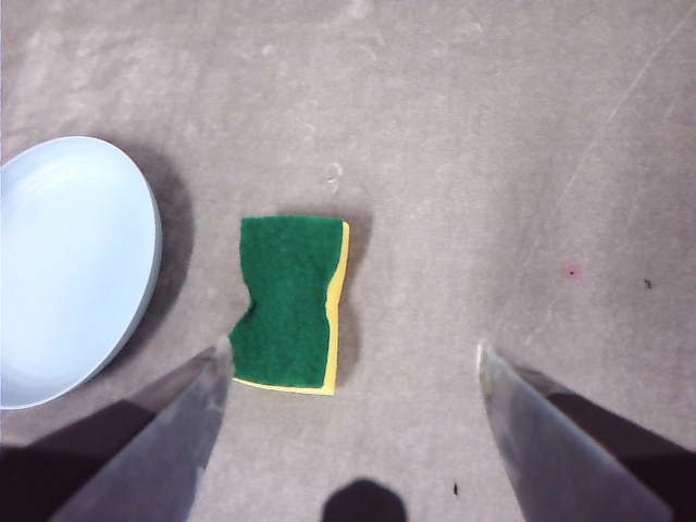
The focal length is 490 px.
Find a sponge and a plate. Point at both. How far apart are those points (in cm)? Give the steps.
Sponge: at (284, 339), depth: about 27.3 cm
Plate: at (81, 216), depth: about 37.7 cm
Difference across the image: about 18.7 cm
Depth difference = 37.7 - 27.3 = 10.4 cm
Straight-line distance = sqrt(difference across the image^2 + depth difference^2) = sqrt(18.7^2 + 10.4^2) = 21.4 cm
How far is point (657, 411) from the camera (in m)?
0.245
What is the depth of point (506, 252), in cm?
28.7
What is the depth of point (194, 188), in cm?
36.3
